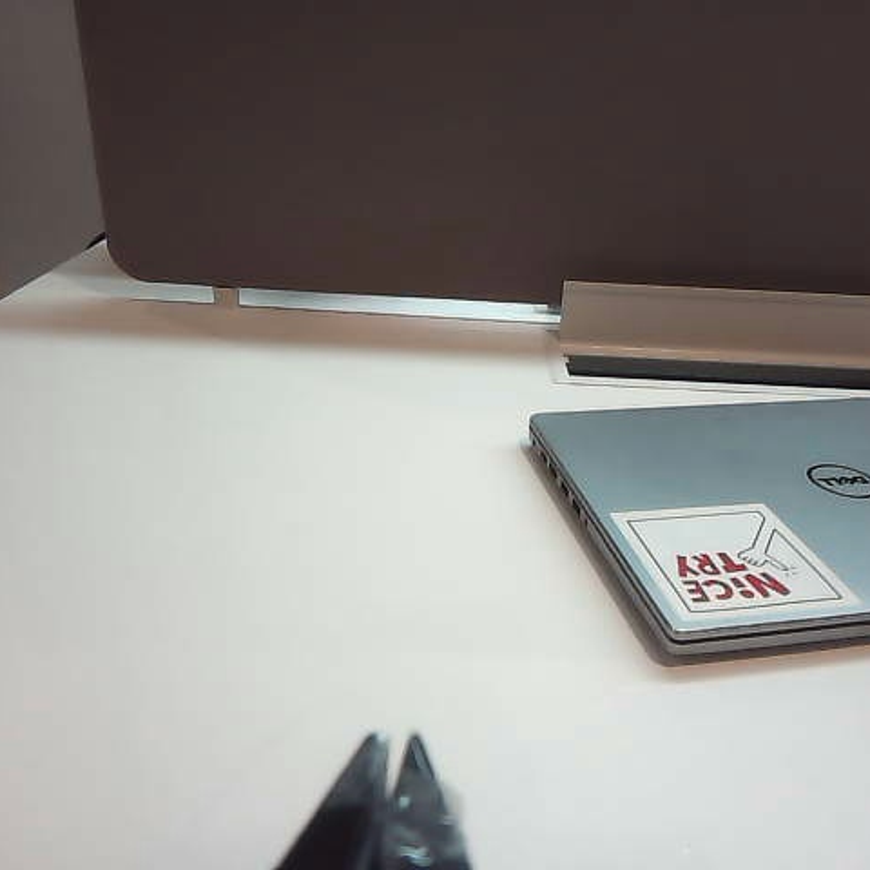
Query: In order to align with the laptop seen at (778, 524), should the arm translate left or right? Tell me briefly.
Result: The laptop seen at (778, 524)? right.
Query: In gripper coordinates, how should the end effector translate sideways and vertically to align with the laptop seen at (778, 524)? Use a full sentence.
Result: The gripper should go 6.7 inches to the right and 7.0 inches down.
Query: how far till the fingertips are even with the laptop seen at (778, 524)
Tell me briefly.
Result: 11.9 inches.
